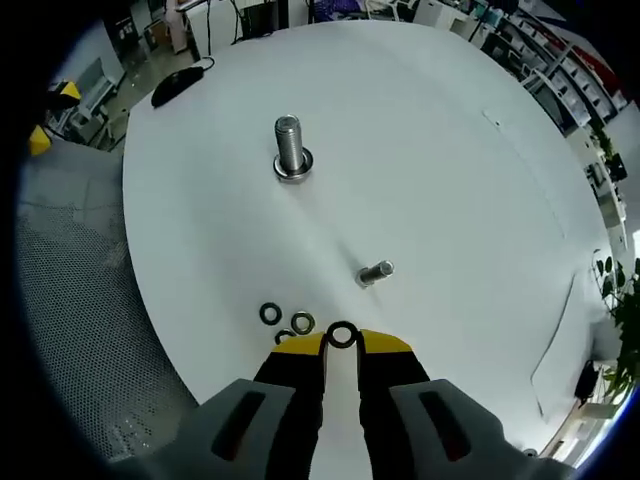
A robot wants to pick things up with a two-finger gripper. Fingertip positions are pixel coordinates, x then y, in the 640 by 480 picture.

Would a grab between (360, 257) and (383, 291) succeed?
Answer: Yes

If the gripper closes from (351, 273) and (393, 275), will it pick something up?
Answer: Yes

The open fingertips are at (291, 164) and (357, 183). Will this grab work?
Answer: No

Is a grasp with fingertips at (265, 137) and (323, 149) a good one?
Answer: Yes

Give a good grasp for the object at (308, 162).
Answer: [[266, 154], [315, 145]]

